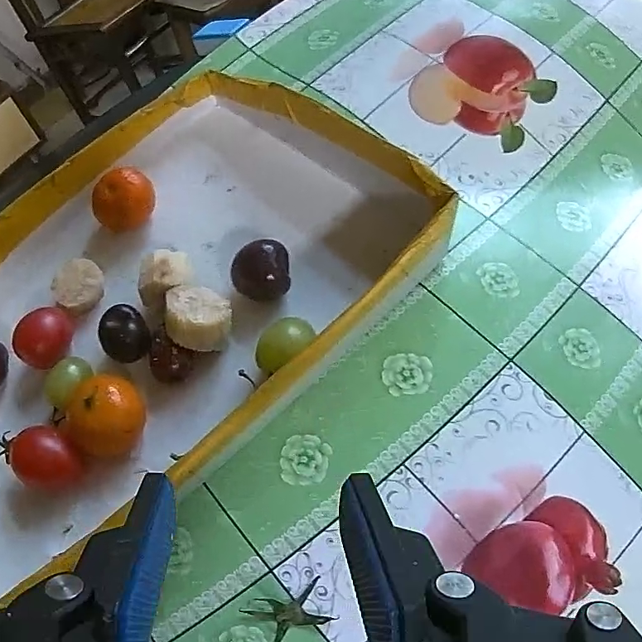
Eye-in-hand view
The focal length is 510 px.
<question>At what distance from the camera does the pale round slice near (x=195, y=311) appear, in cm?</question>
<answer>22.1 cm.</answer>
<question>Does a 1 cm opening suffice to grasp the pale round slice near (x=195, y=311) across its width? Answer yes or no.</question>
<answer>No.</answer>
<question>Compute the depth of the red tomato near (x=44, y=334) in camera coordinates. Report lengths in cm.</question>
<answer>24.4 cm.</answer>
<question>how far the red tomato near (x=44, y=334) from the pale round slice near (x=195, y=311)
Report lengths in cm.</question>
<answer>8.4 cm.</answer>
